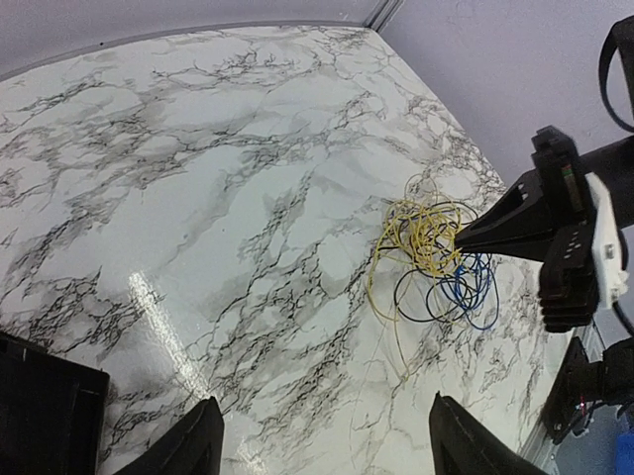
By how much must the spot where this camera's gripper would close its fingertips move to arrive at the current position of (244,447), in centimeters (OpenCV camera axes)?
(-6.1, 10.1, 12.3)

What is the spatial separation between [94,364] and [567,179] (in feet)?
1.094

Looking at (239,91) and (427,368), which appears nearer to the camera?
(427,368)

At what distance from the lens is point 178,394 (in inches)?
8.42

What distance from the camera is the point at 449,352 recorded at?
33.1cm

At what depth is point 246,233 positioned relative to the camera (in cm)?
29.2

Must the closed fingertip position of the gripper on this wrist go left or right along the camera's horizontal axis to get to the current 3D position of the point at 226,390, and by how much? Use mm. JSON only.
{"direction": "left", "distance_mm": 74}

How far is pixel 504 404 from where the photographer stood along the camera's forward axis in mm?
337

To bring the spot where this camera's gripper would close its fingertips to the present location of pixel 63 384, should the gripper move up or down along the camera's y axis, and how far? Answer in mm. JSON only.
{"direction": "down", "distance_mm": 31}

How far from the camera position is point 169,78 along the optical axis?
1.065ft

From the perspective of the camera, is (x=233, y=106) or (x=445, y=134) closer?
(x=233, y=106)

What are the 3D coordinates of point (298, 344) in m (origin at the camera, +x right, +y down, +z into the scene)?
(-0.020, 0.084, 0.270)

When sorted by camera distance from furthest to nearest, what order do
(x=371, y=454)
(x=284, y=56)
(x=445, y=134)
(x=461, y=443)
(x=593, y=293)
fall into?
(x=445, y=134)
(x=284, y=56)
(x=371, y=454)
(x=593, y=293)
(x=461, y=443)

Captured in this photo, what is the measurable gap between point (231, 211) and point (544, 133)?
26.0 centimetres

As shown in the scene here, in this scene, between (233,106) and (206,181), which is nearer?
(206,181)

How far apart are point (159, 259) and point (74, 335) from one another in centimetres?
9.4

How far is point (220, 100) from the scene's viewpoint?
341 mm

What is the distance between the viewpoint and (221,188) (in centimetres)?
29.8

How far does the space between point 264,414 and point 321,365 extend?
2.52 inches

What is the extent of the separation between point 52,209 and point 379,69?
1.694ft

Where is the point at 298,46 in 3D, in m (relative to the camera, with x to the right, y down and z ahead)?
(-0.037, -0.302, 0.449)

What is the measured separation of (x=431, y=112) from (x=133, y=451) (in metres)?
0.601

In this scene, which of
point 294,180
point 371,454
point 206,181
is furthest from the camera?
point 294,180

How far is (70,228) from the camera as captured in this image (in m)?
0.223

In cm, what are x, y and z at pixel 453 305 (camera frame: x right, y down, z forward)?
(15.0, 7.0, 36.1)

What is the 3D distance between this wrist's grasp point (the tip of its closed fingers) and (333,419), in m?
0.186

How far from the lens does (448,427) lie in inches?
3.04
